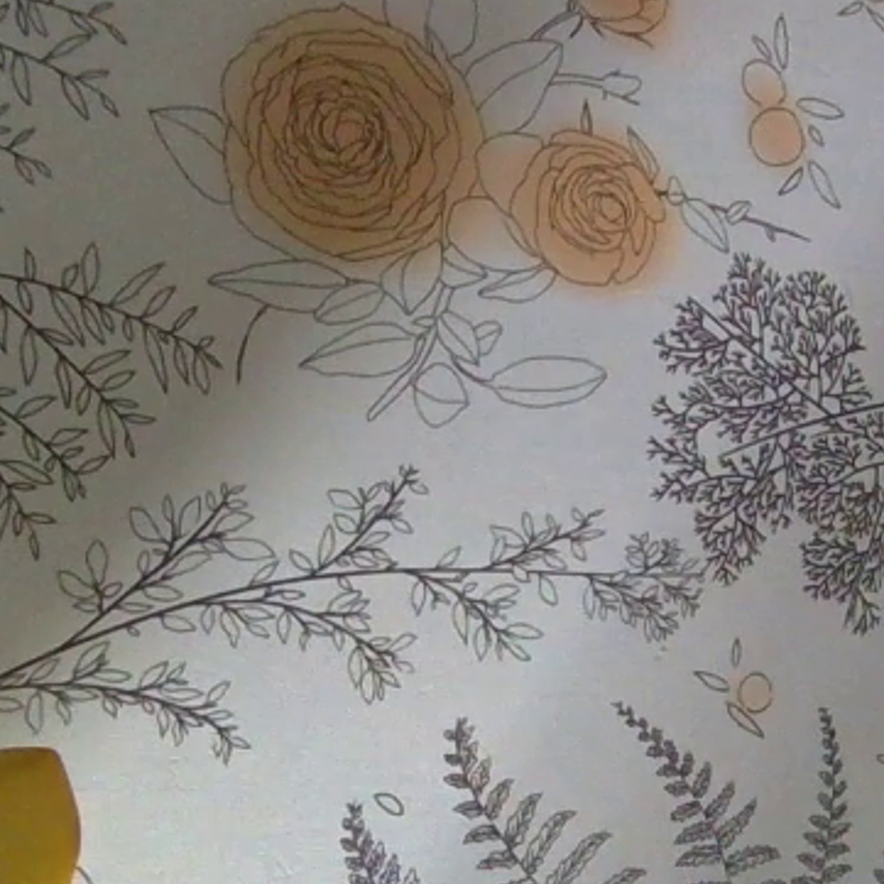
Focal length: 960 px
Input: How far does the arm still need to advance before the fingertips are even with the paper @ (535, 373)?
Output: approx. 7.6 centimeters
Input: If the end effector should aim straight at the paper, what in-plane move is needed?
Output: left: 0.1 centimeters, up: 1.3 centimeters
